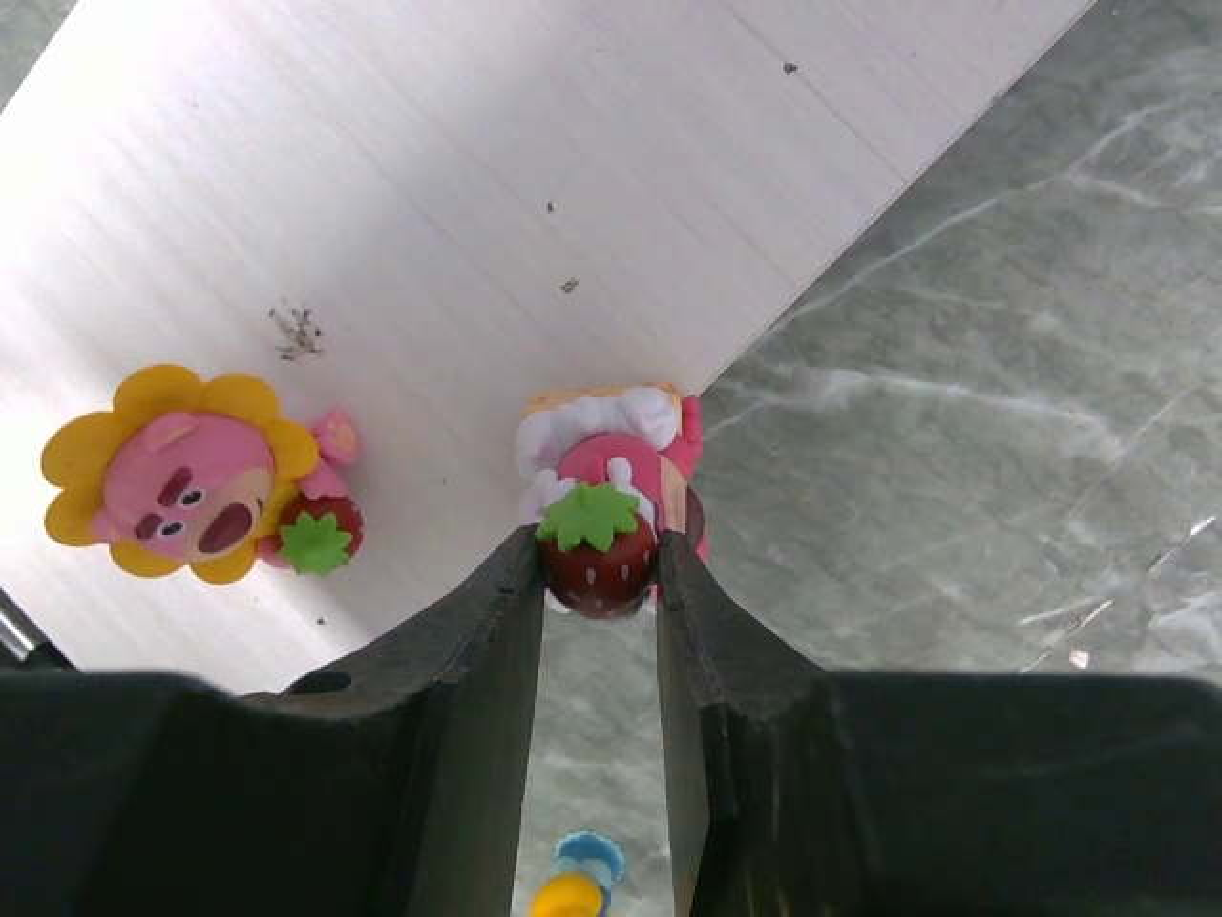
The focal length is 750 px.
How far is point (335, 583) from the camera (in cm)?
21.6
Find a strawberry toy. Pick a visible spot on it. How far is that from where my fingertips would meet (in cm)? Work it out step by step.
Where the fingertips would meet: at (598, 547), depth ≈ 14.9 cm
Strawberry toy: at (596, 543), depth ≈ 13.1 cm
Forward = object depth − fingertip depth = 13.1 − 14.9 = -1.8 cm
Right of the fingertips ≈ 0.0 cm
Down from the fingertips ≈ -0.3 cm
Distance = √(forward² + right² + down²) = √((-1.8)² + 0.0² + (-0.3)²) = 1.8 cm
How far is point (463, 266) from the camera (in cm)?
19.9
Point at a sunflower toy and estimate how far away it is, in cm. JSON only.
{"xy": [193, 476], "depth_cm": 16.3}
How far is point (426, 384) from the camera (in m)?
0.20
